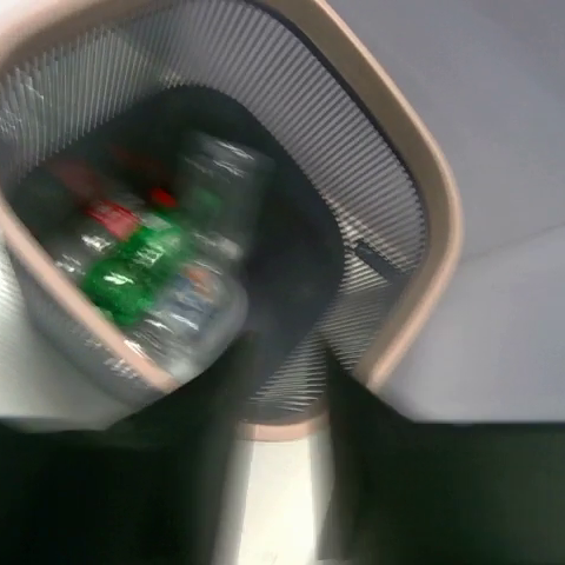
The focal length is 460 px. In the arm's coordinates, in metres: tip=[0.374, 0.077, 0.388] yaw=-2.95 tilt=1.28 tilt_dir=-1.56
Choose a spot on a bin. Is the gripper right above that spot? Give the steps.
Bin: at (426, 200)
Spot straight below the gripper: (100, 415)
Offset right in the image ≈ 0.161 m
Offset up in the image ≈ 0.143 m
Image right, in the arm's axes = (cos(yaw), sin(yaw)) = (cos(-2.95), sin(-2.95)) = (-0.982, -0.190)
Image up, in the arm's axes = (-sin(yaw), cos(yaw)) = (0.190, -0.982)
Move = offset right · image right + offset up · image up = 0.161 · (-0.982, -0.190) + 0.143 · (0.190, -0.982) = (-0.131, -0.171) m
Goal = tip + move = (0.374, 0.077) + (-0.131, -0.171) = (0.243, -0.094) m
Distance to move = √((-0.131)² + (-0.171)²) = 0.215 m
Lined up (within 0.02 m)? 0.215 ≥ 0.02, so no
